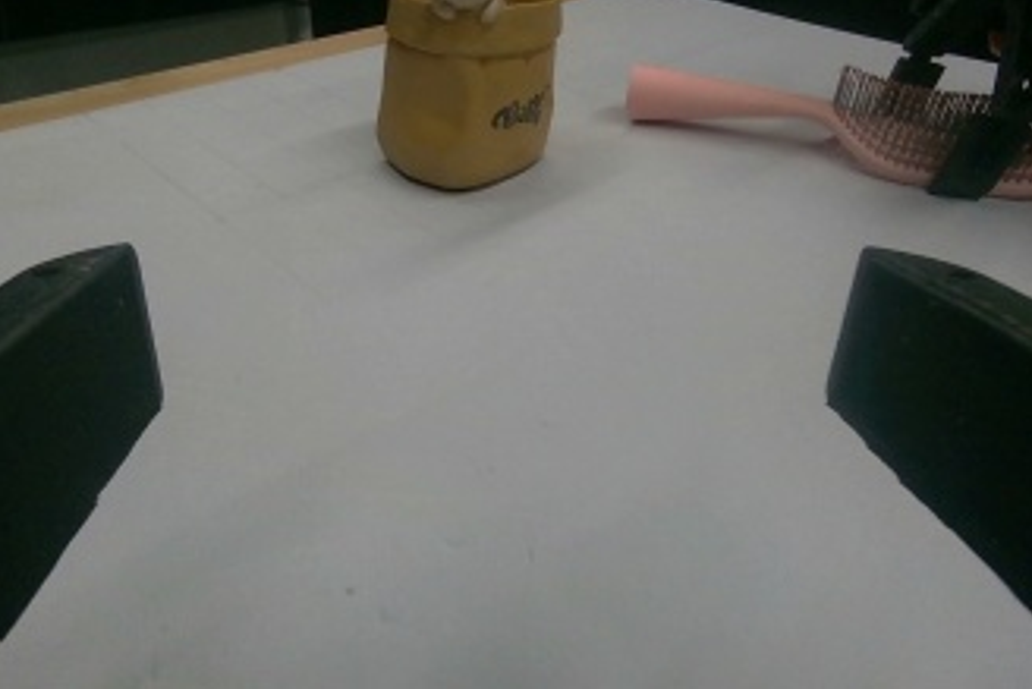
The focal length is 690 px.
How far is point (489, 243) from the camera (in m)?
0.276
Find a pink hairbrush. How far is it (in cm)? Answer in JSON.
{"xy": [891, 121], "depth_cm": 34.0}
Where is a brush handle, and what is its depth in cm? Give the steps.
Position in the image: (668, 95)
Endpoints: (630, 93), (816, 99)
Span in pixels = √((816 - 630)² + (99 - 93)²) = 186 px
True span ≈ 9.4 cm
Depth = focal length · true span / span in pixels = 690 · 9.4 / 186 = 34.9 cm
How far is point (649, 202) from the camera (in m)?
0.310
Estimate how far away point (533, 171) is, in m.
0.332
